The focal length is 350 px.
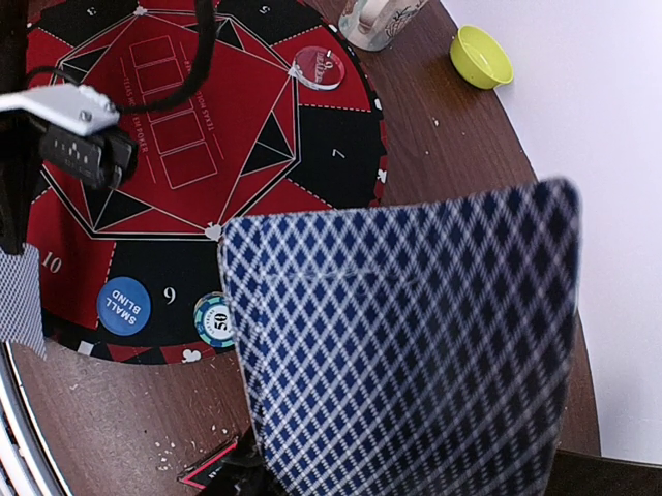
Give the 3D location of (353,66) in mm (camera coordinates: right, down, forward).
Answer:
(21, -220, 394)

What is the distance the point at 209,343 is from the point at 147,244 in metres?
0.10

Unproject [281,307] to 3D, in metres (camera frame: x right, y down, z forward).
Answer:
(-0.010, 0.011, 0.062)

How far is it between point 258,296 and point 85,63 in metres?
0.38

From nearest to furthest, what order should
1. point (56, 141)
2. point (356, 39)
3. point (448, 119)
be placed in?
point (56, 141), point (356, 39), point (448, 119)

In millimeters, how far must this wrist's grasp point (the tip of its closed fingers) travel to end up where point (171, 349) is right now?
219

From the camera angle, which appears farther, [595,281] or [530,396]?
[595,281]

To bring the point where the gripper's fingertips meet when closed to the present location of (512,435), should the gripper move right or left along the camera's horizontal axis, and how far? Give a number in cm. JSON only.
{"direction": "right", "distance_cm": 2.6}

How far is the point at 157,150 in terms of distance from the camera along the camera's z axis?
0.29 m

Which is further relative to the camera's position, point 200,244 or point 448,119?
point 448,119

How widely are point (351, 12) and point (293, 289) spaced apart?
1.404 ft

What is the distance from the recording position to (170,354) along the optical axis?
10.17 inches

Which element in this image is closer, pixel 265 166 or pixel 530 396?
pixel 530 396

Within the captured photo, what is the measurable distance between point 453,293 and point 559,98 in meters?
0.55

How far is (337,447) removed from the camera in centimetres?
6.2

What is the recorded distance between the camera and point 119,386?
23.8cm

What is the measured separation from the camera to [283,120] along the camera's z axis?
0.34 meters

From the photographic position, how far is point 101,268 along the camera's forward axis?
0.25 metres

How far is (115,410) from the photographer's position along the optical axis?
23.1cm

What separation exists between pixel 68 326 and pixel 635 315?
0.70 metres

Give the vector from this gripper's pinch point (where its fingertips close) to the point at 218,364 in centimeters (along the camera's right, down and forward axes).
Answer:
(-10.1, 4.6, 18.3)

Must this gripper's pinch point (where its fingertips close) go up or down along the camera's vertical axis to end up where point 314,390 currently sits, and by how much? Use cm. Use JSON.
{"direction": "up", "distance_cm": 2.7}

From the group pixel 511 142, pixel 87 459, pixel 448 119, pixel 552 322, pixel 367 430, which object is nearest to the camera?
pixel 552 322

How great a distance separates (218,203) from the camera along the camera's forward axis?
301mm

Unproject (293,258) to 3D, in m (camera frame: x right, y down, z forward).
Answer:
(-0.007, 0.002, 0.061)

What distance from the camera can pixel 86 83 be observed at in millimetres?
268

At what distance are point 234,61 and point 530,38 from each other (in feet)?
1.46
